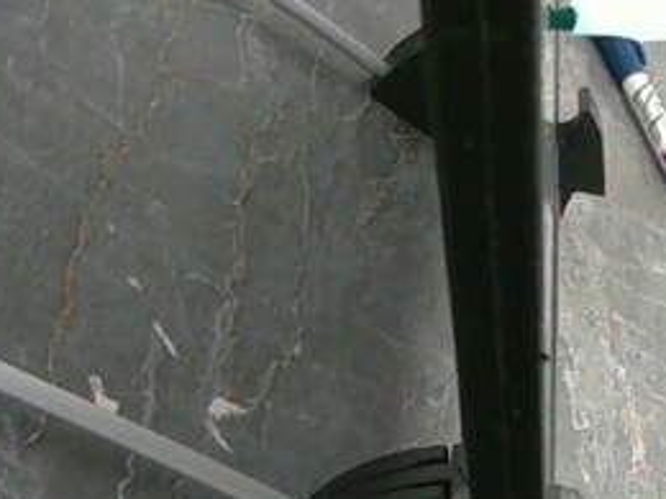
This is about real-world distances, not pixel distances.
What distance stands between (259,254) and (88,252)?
1.60 inches

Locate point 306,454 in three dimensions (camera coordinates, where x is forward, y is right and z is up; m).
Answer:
(0.223, -0.005, -0.041)

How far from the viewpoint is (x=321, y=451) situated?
22.6 cm

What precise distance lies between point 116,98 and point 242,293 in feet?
0.167

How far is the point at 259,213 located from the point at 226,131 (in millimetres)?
24

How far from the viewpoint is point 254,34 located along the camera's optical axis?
300 millimetres

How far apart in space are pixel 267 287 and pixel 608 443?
0.338 ft

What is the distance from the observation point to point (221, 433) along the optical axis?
215 millimetres

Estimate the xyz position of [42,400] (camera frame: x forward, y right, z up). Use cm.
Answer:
(19.5, -4.7, -2.6)

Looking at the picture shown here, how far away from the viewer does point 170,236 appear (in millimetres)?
239

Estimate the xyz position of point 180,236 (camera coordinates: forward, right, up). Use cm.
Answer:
(24.0, -3.0, 0.2)

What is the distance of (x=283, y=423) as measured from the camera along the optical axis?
22.4 cm

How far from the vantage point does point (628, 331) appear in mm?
323

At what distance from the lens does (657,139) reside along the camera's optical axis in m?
0.404

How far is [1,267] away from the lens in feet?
0.692

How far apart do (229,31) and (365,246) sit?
65 mm

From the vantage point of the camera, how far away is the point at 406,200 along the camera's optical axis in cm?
29.5
